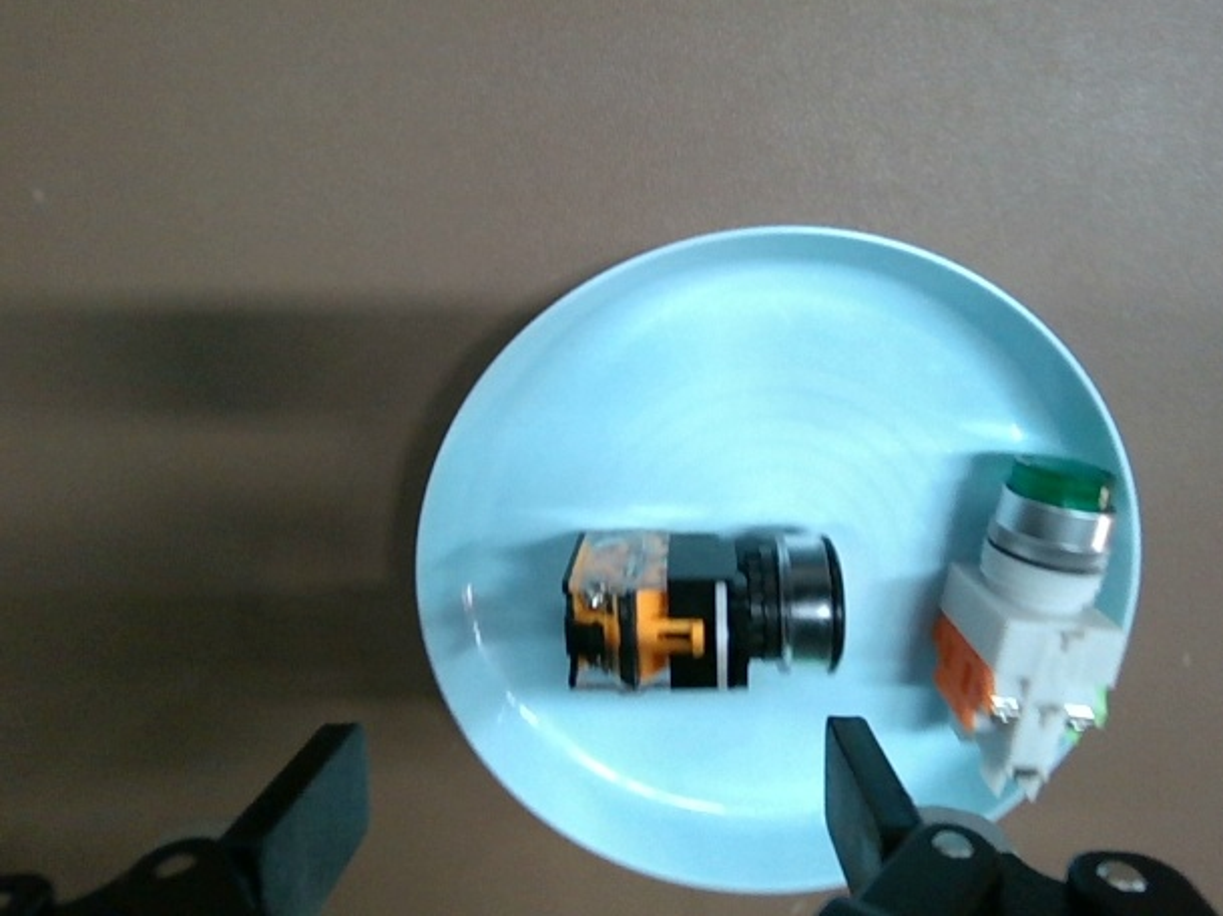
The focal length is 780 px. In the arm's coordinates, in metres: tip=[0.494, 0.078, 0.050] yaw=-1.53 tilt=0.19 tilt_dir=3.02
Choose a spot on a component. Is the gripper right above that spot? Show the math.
Component: pixel (675, 609)
Spot straight below the gripper: (608, 676)
Error right in the picture ~ 0.017 m
Error up in the picture ~ 0.018 m
Picture right, in the arm's axes = (cos(yaw), sin(yaw)) = (cos(-1.53), sin(-1.53)) = (0.041, -0.999)
Picture up, in the arm's axes = (-sin(yaw), cos(yaw)) = (0.999, 0.041)
Move = error right * picture right + error up * picture up = 0.017 * (0.041, -0.999) + 0.018 * (0.999, 0.041) = (0.019, -0.016) m
Target = tip + move = (0.494, 0.078) + (0.019, -0.016) = (0.513, 0.062) m
Distance to move = sqrt(0.019**2 + (-0.016)**2) = 0.025 m
Lined up (within 0.02 m)? 0.025 >= 0.02, so no
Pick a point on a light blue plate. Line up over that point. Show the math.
Light blue plate: pixel (832, 382)
Spot straight below the gripper: (608, 676)
Error right in the picture ~ 0.058 m
Error up in the picture ~ 0.064 m
Picture right, in the arm's axes = (cos(yaw), sin(yaw)) = (cos(-1.53), sin(-1.53)) = (0.041, -0.999)
Picture up, in the arm's axes = (-sin(yaw), cos(yaw)) = (0.999, 0.041)
Move = error right * picture right + error up * picture up = 0.058 * (0.041, -0.999) + 0.064 * (0.999, 0.041) = (0.066, -0.055) m
Target = tip + move = (0.494, 0.078) + (0.066, -0.055) = (0.560, 0.023) m
Distance to move = sqrt(0.066**2 + (-0.055)**2) = 0.086 m
Lined up to begin with (within 0.02 m)? 0.086 >= 0.02, so no
